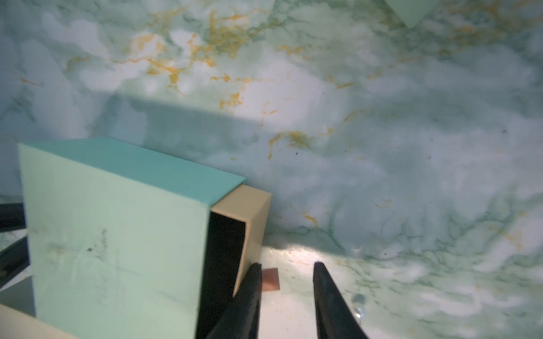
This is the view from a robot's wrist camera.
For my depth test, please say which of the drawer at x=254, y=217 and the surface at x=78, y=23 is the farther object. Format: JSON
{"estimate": "surface at x=78, y=23"}
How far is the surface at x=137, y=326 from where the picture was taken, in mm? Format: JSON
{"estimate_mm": 94}
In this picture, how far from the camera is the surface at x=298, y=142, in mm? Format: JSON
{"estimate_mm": 100}
